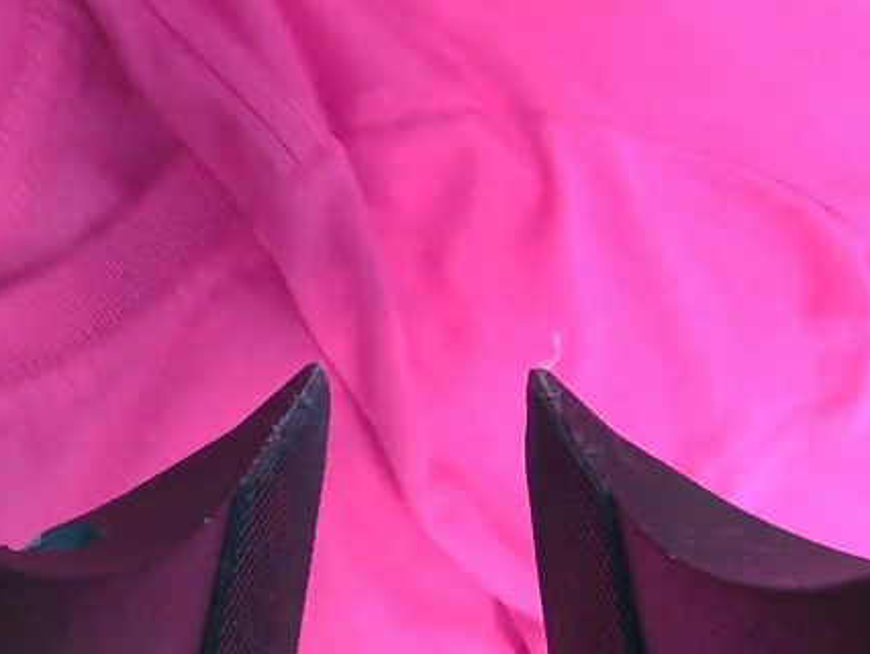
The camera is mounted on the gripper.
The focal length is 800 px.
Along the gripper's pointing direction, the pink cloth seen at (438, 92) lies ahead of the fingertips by 0.079 m.
